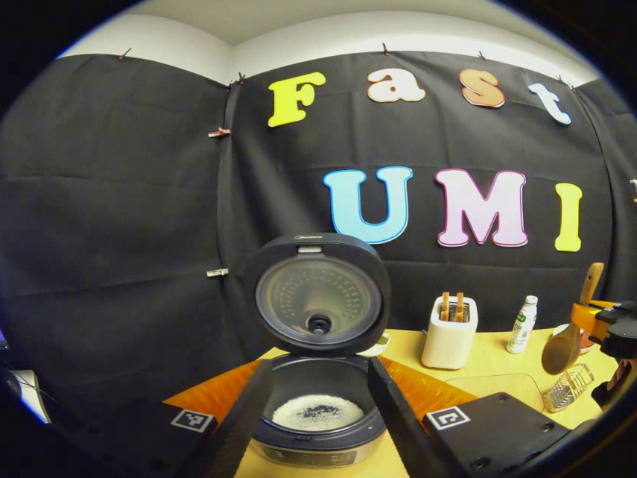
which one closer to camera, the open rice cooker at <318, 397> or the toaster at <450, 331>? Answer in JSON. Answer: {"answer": "open rice cooker"}
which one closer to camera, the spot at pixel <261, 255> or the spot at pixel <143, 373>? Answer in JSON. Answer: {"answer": "spot at pixel <261, 255>"}
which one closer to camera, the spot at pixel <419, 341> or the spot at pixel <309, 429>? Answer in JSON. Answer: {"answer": "spot at pixel <309, 429>"}
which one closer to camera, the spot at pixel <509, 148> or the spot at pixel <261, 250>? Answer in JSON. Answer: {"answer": "spot at pixel <261, 250>"}
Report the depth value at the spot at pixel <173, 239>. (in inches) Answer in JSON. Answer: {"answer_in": 31.6}
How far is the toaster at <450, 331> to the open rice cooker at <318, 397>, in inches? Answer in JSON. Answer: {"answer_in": 13.9}
